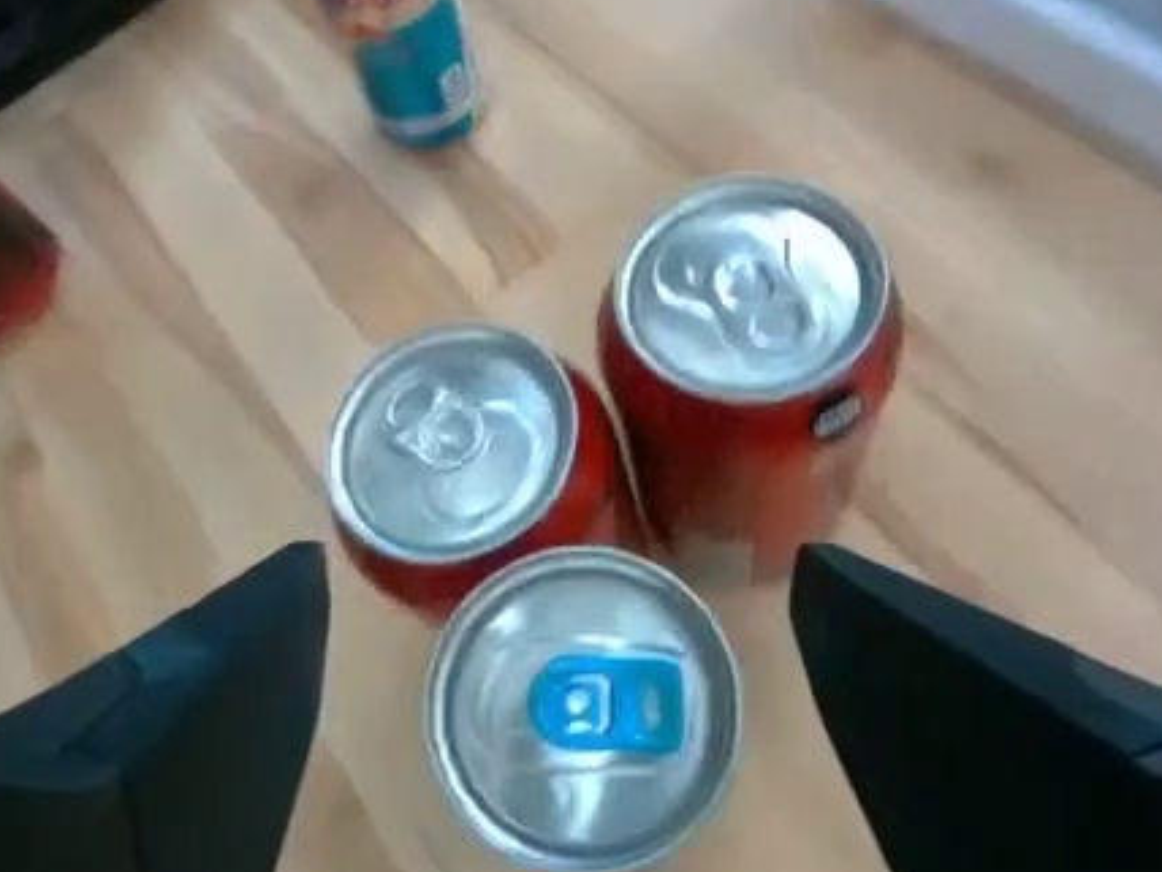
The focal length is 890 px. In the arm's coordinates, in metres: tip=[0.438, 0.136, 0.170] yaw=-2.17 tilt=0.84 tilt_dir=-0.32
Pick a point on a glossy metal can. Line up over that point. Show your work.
Glossy metal can: pixel (587, 675)
Going straight down, the gripper lands at: (639, 656)
Offset right in the image ≈ -0.009 m
Offset up in the image ≈ -0.003 m
Image right, in the arm's axes = (cos(yaw), sin(yaw)) = (cos(-2.17), sin(-2.17)) = (-0.564, -0.826)
Image up, in the arm's axes = (-sin(yaw), cos(yaw)) = (0.826, -0.564)
Move = offset right × image right + offset up × image up = -0.009 × (-0.564, -0.826) + (-0.003) × (0.826, -0.564) = (0.003, 0.009) m
Goal = tip + move = (0.438, 0.136) + (0.003, 0.009) = (0.441, 0.145) m
Length of the move = √(0.003² + 0.009²) = 0.009 m
Lined up before moving (within 0.02 m)? 0.009 < 0.02, so yes
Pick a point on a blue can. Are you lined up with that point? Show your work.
Blue can: pixel (386, 23)
Going straight down, the gripper lands at: (639, 656)
Offset right in the image ≈ -0.084 m
Offset up in the image ≈ 0.242 m
Image right, in the arm's axes = (cos(yaw), sin(yaw)) = (cos(-2.17), sin(-2.17)) = (-0.564, -0.826)
Image up, in the arm's axes = (-sin(yaw), cos(yaw)) = (0.826, -0.564)
Move = offset right × image right + offset up × image up = -0.084 × (-0.564, -0.826) + 0.242 × (0.826, -0.564) = (0.247, -0.067) m
Goal = tip + move = (0.438, 0.136) + (0.247, -0.067) = (0.685, 0.069) m
Length of the move = √(0.247² + (-0.067)²) = 0.256 m
Lined up (within 0.02 m)? 0.256 ≥ 0.02, so no
